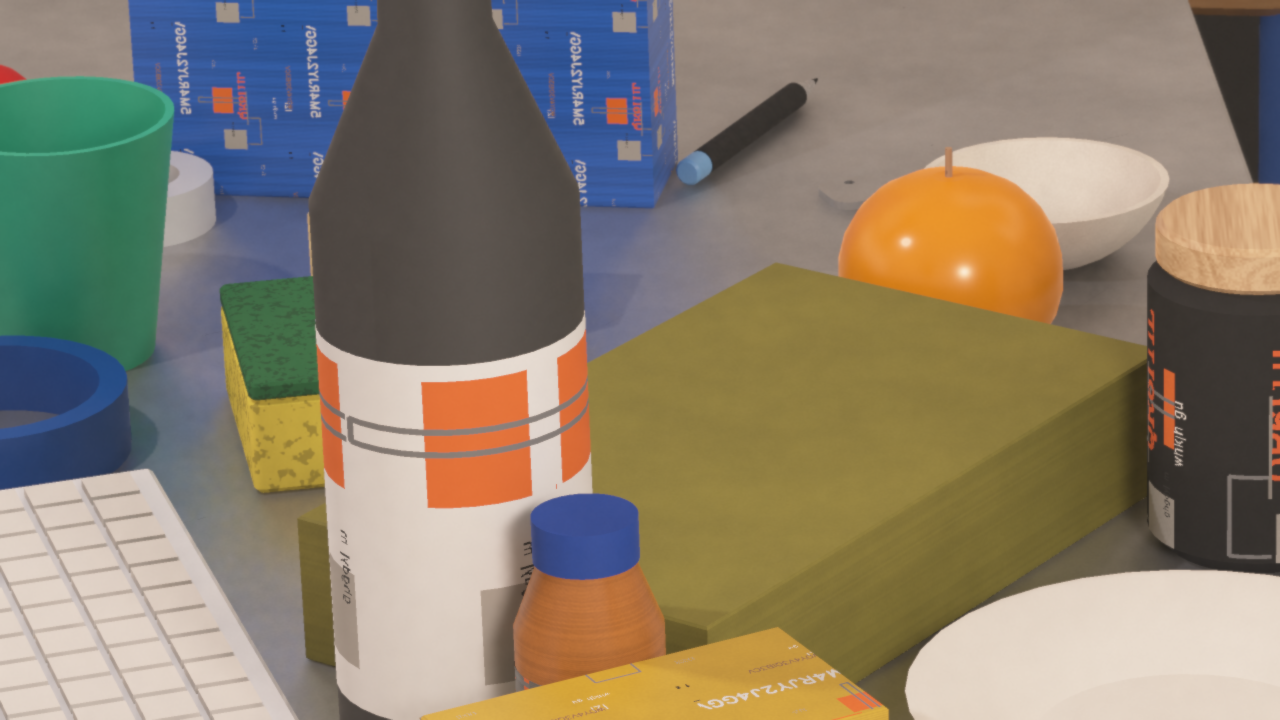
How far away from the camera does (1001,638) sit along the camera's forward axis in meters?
1.678

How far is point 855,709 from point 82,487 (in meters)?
0.399

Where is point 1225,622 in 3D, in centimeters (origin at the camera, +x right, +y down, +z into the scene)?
(17.7, 7.9, 169.1)

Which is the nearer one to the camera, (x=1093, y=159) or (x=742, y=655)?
(x=742, y=655)

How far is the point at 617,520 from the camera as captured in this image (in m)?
1.540

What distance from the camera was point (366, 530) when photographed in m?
1.568

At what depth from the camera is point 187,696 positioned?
1.659 metres

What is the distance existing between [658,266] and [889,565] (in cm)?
35.4

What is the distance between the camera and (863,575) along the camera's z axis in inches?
66.19

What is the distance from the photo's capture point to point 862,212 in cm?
190.0

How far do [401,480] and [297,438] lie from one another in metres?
0.286

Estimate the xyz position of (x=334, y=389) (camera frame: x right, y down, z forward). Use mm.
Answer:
(-85, 8, 1561)

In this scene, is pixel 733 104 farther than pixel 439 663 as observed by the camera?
Yes

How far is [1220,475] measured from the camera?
5.710 feet

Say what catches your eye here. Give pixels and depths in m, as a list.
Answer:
- bottle [585, 593]: 1.537 m
- pen [743, 132]: 2.132 m

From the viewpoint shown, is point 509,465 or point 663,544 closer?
point 509,465

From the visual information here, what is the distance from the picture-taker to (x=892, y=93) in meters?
2.194

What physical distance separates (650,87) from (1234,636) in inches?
17.90
